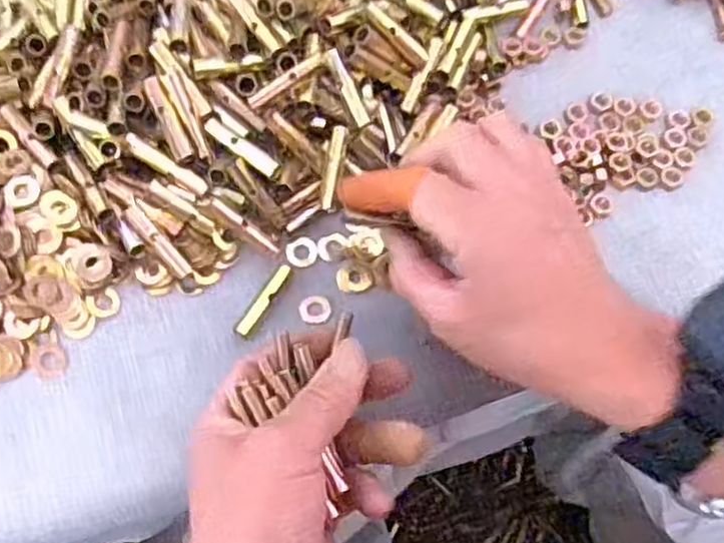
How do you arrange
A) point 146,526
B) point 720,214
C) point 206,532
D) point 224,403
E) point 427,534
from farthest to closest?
point 427,534 → point 720,214 → point 146,526 → point 224,403 → point 206,532

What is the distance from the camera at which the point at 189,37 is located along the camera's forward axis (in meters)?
0.384

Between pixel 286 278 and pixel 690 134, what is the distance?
0.774 ft

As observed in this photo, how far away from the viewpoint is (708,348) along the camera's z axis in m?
0.272

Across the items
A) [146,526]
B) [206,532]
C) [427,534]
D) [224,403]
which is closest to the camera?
[206,532]

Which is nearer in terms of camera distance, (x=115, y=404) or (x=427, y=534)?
(x=115, y=404)

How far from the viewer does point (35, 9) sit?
389 millimetres

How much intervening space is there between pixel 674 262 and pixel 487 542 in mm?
307

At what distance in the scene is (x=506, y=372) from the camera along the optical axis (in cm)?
31.5

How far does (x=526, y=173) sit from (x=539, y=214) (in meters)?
0.020

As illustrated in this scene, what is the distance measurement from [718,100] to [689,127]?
29 millimetres

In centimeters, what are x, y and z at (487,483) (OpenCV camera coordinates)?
(10.3, 17.7, 61.3)

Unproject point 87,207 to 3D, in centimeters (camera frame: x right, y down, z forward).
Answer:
(-13.5, -3.1, 35.5)

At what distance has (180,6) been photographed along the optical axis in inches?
15.30

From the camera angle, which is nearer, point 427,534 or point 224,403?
point 224,403

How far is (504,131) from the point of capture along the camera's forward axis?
33.4 centimetres

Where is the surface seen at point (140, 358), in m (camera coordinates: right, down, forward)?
(-0.110, 0.043, 0.356)

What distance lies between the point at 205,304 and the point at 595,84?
0.832ft

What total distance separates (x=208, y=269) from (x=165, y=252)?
2.4cm

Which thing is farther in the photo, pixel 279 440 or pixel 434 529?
pixel 434 529

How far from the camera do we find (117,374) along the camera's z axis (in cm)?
35.1

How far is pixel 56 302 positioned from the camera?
1.154 ft

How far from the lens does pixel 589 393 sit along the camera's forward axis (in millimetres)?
302
